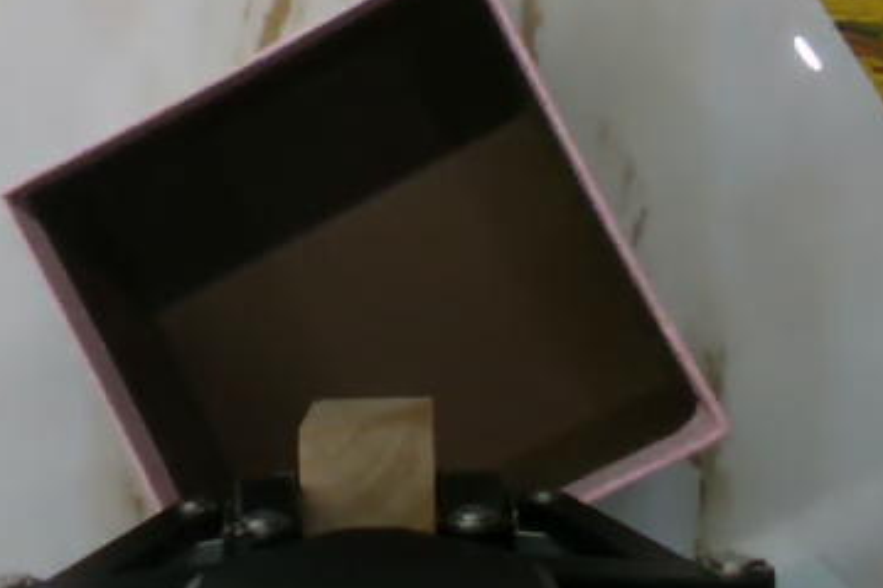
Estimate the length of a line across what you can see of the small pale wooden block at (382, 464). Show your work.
Actual size ≈ 1.7 cm
Edges: (301, 468), (434, 463)
Size in the image = √((434 − 301)² + (468 − 463)²) = 133 px
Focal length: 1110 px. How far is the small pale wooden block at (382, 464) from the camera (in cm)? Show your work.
Distance from the camera = focal length × actual size / size in the image = 1110 × 1.7 / 133 = 14.2 cm
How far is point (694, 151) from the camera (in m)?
0.355
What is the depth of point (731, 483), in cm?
35.4
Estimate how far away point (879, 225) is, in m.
0.351
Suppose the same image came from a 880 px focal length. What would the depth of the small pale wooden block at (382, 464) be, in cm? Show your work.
Distance from the camera = focal length × actual size / size in the image = 880 × 1.7 / 133 = 11.2 cm
